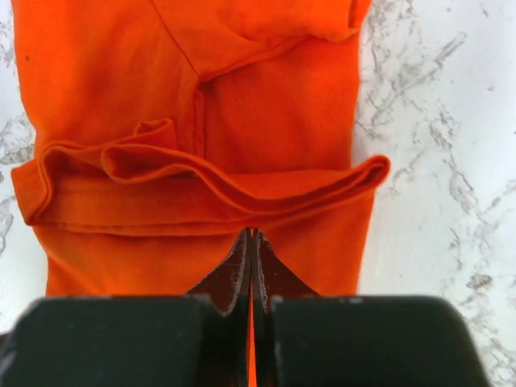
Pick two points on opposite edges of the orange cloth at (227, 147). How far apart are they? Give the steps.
Real size ≈ 17.7 cm
Endpoints: (35, 147), (350, 147)
Size in the image = 350 − 35 = 315 px
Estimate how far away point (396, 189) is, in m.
0.172
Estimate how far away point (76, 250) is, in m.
0.170
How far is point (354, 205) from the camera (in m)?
0.158
